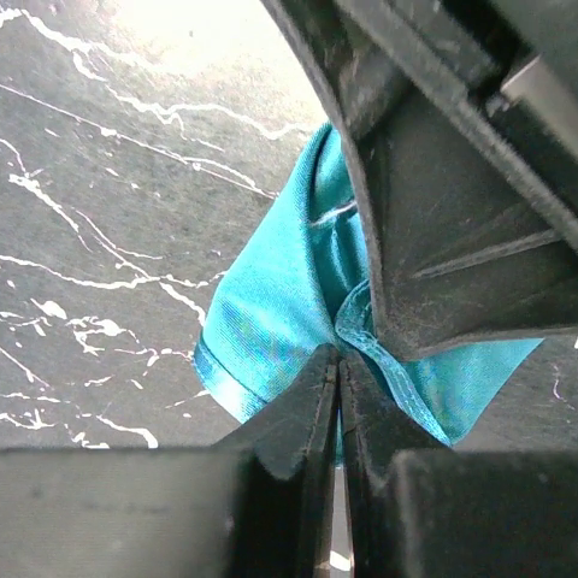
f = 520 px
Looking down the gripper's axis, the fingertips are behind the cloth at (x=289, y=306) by 1.0 cm.
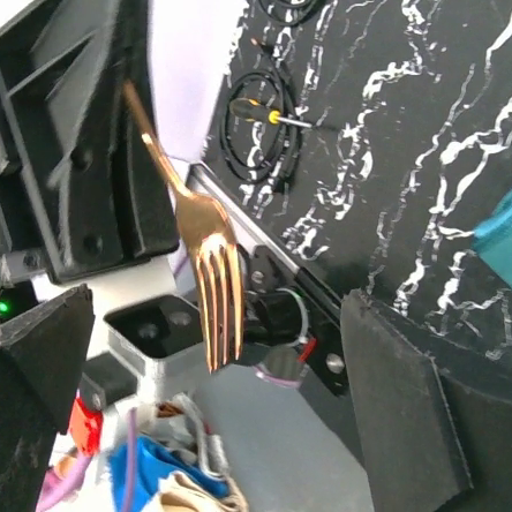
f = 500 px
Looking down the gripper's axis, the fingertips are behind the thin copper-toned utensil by 3.3 cm.
